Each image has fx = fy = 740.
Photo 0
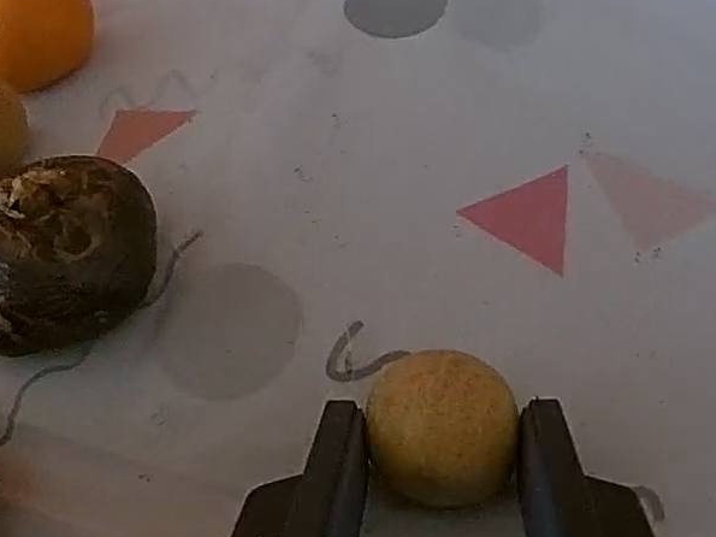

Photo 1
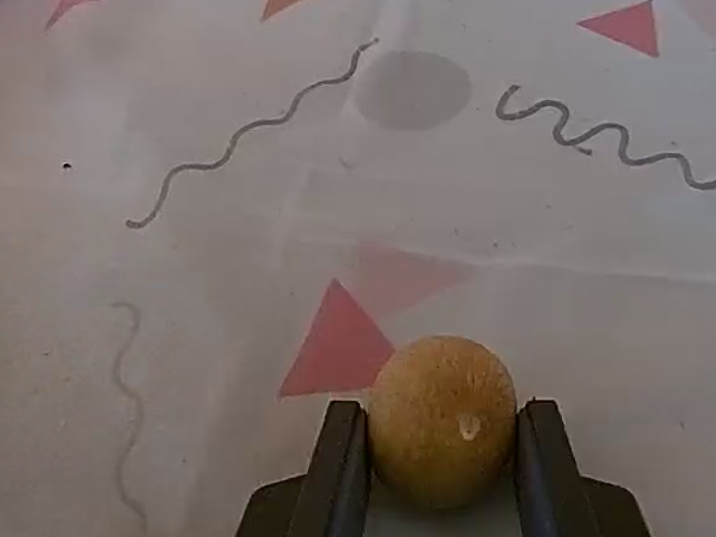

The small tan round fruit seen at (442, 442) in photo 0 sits 11 cm from the camera.
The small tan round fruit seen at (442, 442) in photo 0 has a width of 2 cm.
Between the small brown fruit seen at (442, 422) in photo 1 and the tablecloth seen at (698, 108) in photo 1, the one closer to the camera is the small brown fruit.
